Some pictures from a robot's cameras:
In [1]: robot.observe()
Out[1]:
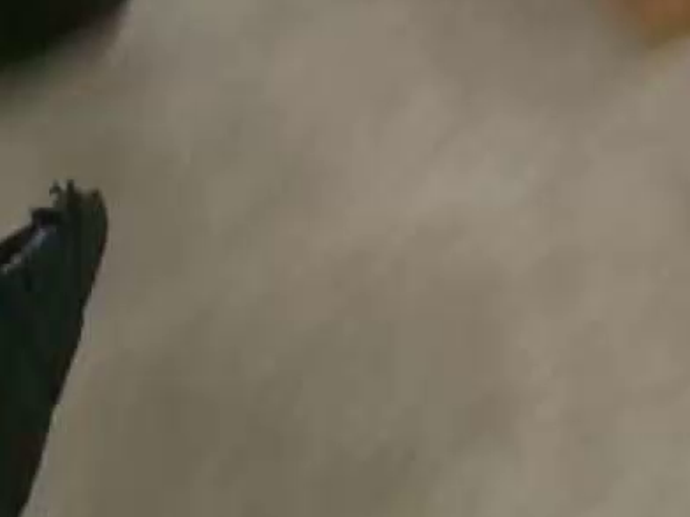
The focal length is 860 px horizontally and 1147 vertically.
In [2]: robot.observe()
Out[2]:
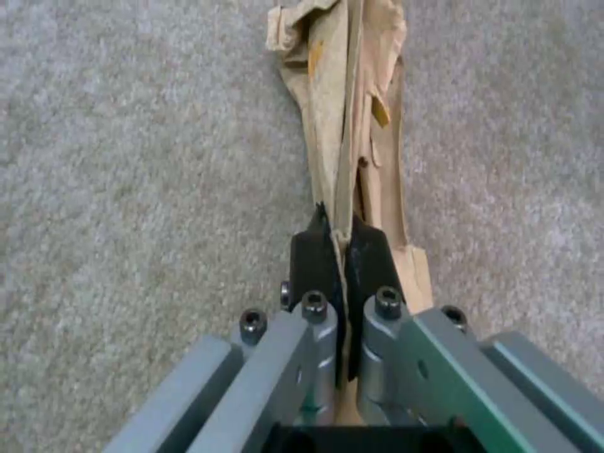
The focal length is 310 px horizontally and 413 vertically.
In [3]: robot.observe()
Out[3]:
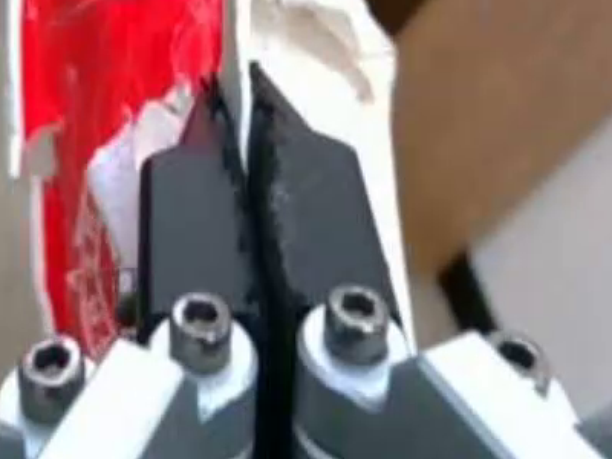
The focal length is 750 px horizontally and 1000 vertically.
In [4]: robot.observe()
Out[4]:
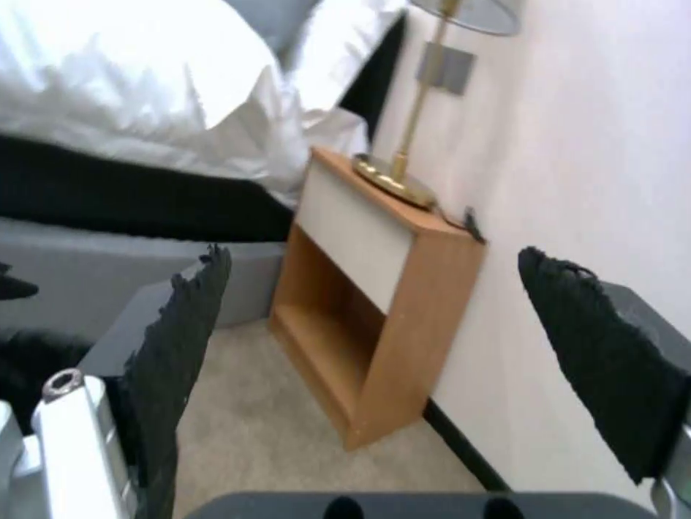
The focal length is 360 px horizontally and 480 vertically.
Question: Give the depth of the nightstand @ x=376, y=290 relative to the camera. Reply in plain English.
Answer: About 772 mm from the camera.

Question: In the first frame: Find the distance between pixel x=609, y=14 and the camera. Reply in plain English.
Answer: Somewhere near 781 mm.

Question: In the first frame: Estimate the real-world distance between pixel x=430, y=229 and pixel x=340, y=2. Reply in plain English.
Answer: Estimated: 198 mm.

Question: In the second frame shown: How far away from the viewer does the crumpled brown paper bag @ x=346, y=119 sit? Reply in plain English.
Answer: Depth: 129 mm.

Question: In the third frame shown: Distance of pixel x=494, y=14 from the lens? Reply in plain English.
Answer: Close to 710 mm.

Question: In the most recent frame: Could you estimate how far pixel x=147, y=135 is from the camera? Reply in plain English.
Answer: Roughly 719 mm.

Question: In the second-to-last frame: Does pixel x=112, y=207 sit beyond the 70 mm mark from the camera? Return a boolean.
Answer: true

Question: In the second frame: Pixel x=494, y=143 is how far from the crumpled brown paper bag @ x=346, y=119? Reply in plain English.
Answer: It comes to 112 mm.

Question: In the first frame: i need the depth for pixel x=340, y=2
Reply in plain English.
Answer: 726 mm.

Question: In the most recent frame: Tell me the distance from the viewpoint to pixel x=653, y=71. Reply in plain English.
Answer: Looks like 727 mm.

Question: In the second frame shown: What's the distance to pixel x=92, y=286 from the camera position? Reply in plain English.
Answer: 135 mm, roughly.

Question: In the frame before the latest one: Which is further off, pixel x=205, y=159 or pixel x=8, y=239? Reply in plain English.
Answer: My answer is pixel x=8, y=239.

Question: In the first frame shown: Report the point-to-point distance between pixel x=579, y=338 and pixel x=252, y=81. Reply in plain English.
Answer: Around 282 mm.

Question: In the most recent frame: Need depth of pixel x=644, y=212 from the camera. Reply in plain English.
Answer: Around 725 mm.

